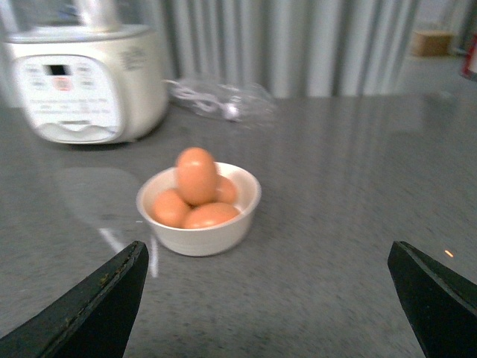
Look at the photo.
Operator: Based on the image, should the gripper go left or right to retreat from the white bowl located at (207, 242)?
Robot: right
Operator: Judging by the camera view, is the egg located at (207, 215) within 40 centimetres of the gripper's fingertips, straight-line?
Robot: yes
